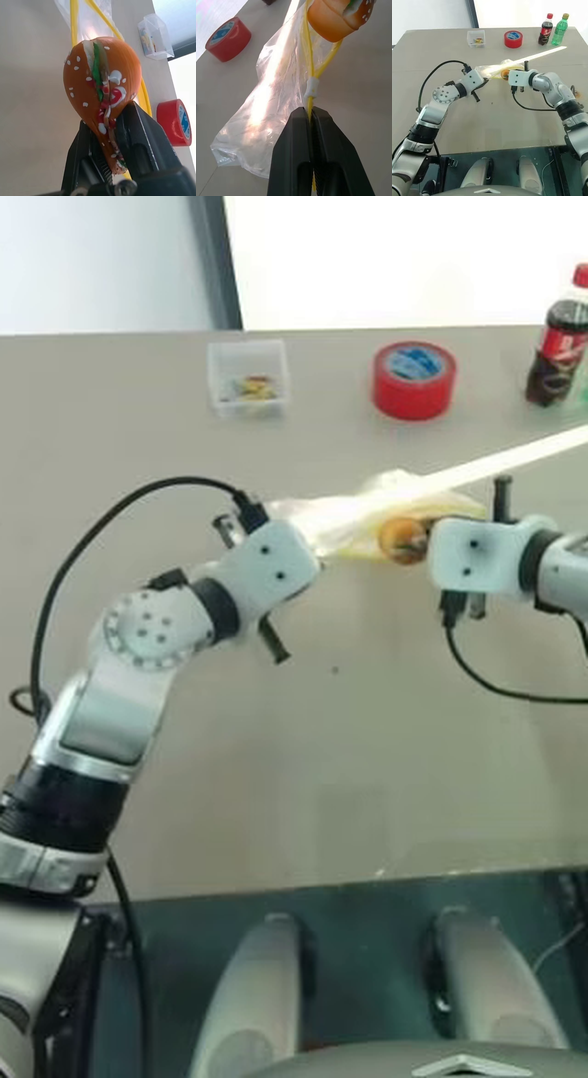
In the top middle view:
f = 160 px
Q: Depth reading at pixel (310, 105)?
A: 3.4 in
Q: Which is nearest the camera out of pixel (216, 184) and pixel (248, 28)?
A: Pixel (216, 184)
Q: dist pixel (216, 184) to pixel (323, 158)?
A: 7.8 in
